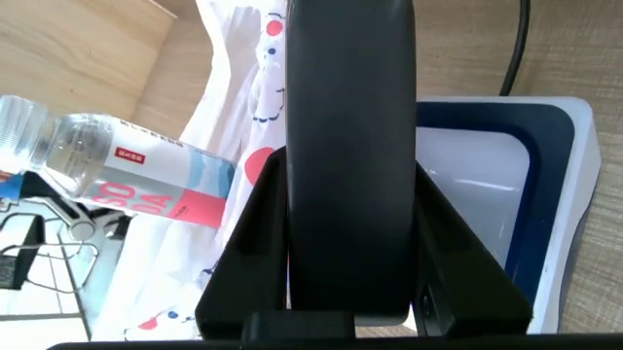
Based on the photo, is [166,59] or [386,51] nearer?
[386,51]

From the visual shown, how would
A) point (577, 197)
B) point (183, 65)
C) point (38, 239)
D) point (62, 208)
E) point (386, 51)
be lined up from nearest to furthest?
point (386, 51), point (577, 197), point (183, 65), point (62, 208), point (38, 239)

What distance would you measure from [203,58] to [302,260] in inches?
19.71

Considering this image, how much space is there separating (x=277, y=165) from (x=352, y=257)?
0.044m

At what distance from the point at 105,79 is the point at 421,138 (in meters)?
0.682

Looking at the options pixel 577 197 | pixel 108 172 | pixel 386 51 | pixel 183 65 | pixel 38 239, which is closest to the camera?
pixel 386 51

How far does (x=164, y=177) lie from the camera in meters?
0.201

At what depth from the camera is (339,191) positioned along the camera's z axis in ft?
0.275

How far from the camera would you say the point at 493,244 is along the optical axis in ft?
0.376

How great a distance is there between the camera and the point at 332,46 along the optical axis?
79mm

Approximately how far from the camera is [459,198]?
0.126 metres

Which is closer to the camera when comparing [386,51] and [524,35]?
[386,51]

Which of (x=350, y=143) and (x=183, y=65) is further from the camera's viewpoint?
(x=183, y=65)

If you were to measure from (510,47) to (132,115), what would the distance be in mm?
687

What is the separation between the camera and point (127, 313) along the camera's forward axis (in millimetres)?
231

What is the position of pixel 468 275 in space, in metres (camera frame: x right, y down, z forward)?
(0.036, 0.024, 0.073)

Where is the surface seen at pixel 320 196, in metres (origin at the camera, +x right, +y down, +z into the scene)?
(0.003, 0.006, 0.084)

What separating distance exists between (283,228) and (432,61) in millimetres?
196

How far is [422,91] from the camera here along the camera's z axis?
22.8 centimetres

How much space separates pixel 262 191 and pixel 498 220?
0.280 ft

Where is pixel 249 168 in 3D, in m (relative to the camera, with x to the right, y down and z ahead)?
(-0.036, -0.002, 0.188)

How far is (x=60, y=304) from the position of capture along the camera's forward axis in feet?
8.029

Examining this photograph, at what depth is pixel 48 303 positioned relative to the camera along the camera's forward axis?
7.959 feet
